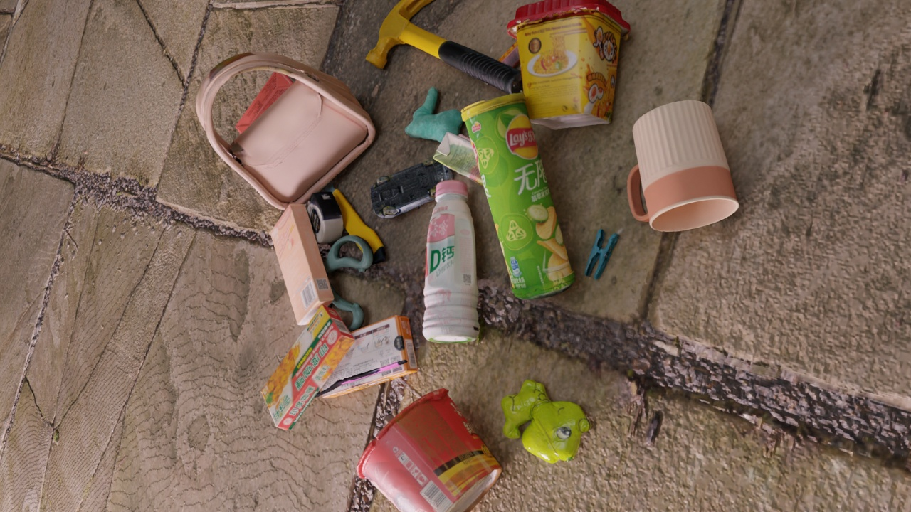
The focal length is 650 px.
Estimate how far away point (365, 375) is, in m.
0.846
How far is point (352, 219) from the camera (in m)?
0.940
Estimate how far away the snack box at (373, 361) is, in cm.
87.5
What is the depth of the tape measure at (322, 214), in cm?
94.4
